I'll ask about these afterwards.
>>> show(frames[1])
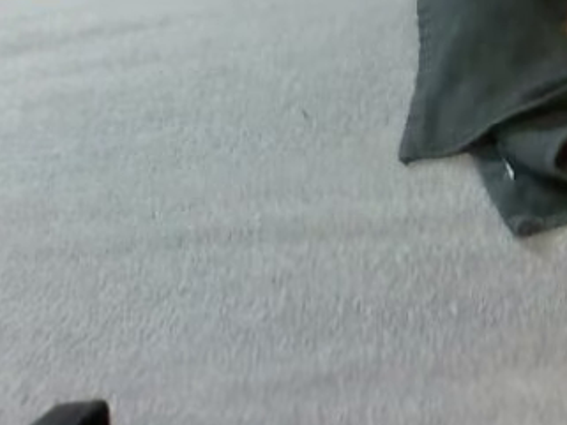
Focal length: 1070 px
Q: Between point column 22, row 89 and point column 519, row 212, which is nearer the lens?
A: point column 519, row 212
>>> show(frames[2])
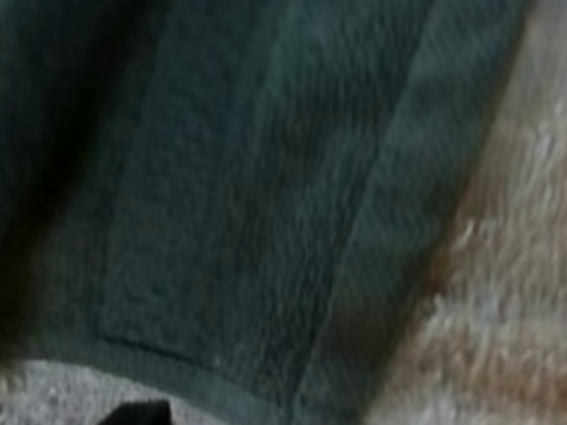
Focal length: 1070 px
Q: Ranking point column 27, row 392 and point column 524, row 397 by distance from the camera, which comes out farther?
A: point column 27, row 392
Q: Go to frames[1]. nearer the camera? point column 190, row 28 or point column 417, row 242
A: point column 417, row 242
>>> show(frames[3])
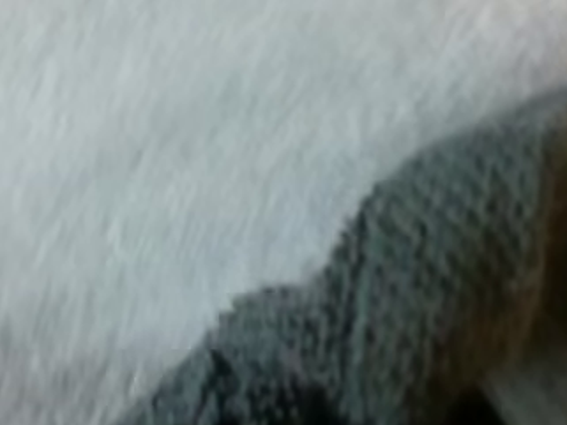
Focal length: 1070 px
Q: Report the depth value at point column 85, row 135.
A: 26.2 cm
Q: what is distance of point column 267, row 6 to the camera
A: 24.5 cm
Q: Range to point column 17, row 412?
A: 27.2 cm
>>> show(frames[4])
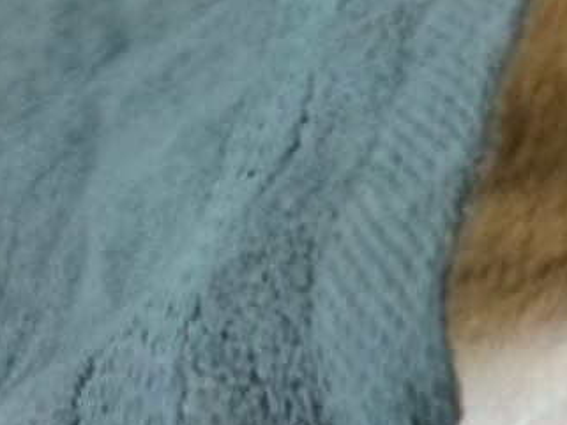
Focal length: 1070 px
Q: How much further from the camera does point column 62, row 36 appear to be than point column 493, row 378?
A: 4.3 cm
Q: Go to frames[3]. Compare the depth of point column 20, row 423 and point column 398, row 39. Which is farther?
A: point column 20, row 423
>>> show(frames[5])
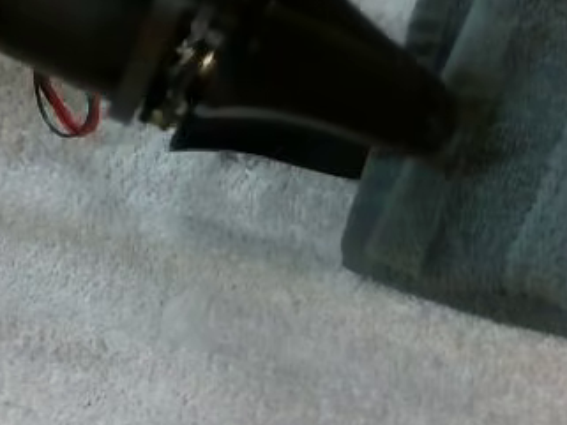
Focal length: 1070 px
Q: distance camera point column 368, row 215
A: 37.6 cm
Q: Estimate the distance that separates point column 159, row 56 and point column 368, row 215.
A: 12.1 cm
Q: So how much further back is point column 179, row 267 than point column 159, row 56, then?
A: 13.3 cm
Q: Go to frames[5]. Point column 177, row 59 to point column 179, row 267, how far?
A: 14.4 cm
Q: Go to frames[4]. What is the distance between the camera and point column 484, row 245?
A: 25.7 cm
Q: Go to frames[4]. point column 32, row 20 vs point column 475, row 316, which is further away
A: point column 32, row 20
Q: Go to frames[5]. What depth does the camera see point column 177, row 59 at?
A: 28.3 cm
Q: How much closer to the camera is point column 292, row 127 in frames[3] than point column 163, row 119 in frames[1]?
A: 45.4 cm
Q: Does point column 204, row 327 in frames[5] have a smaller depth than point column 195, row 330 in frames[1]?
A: yep
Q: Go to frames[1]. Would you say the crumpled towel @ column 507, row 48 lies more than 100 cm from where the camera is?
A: nope
